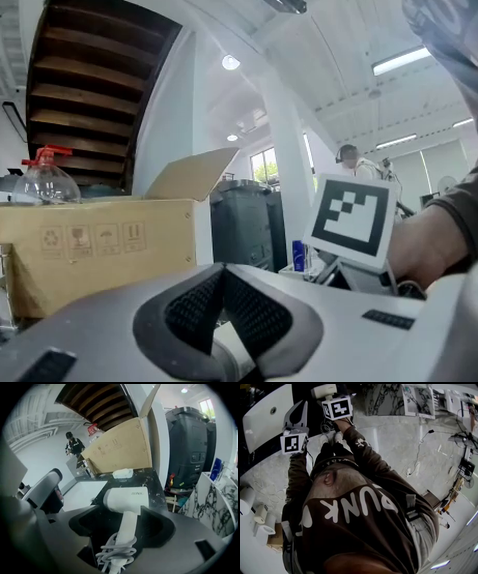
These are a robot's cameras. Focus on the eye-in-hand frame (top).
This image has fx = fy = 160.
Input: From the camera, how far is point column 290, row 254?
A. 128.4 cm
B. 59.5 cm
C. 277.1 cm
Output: A
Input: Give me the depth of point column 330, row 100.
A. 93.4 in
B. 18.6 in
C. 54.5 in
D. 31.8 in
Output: A
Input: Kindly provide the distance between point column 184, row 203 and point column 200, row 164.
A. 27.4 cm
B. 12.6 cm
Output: A
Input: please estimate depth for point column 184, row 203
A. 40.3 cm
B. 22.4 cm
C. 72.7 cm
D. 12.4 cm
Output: A
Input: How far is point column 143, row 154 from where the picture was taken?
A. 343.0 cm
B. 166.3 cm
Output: B
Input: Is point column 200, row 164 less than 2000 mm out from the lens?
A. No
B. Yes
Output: B
